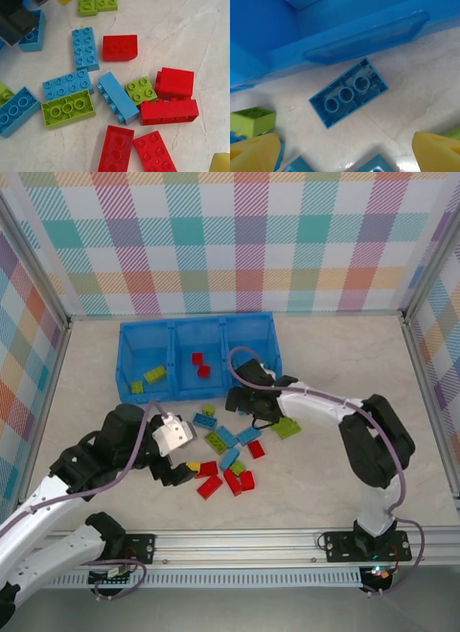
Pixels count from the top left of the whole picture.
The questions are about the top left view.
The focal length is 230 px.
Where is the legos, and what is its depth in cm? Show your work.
Pixel: (117, 98)
Edges: (102, 75), (132, 121)
Apparent size = sqrt((132 - 102)**2 + (121 - 75)**2) = 55 px
Actual size ~ 6.7 cm
Depth = focal length * actual size / apparent size = 230 * 6.7 / 55 = 28.0 cm
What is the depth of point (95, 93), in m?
0.32
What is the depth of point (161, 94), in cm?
28.0
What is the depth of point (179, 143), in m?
0.27
